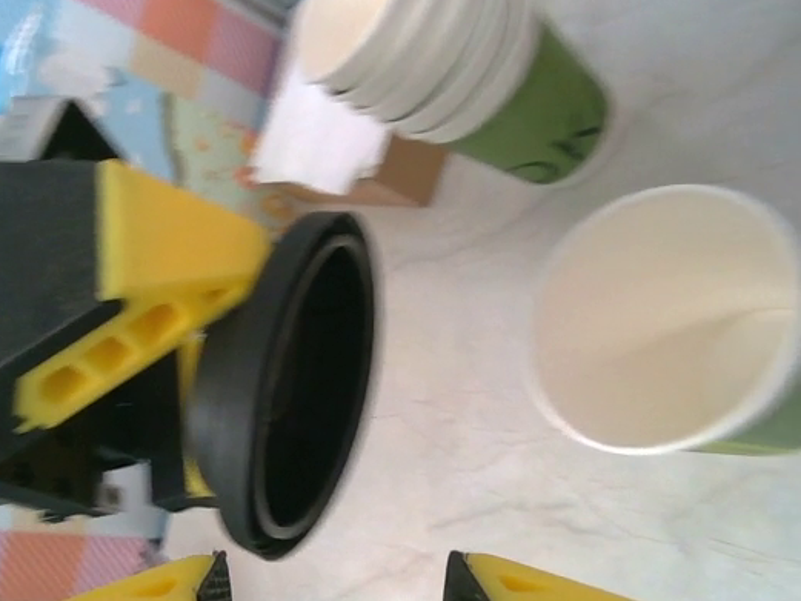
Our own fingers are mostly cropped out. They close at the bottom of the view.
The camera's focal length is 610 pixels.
How far is it, along the gripper's heading, from the fingertips to the cup at (677,331) (mm)?
175mm

How much do the fingers need to go left or right to get in line with the cup at (677,331) (mm)?
152mm to the right

